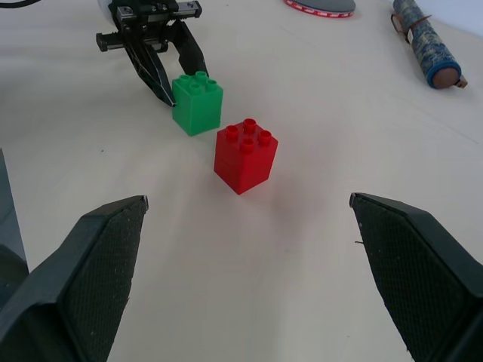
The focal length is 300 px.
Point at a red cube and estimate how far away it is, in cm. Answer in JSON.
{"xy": [245, 151], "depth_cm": 19.9}
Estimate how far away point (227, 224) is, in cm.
20.1
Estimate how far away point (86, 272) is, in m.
0.06
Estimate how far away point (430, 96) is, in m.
0.37
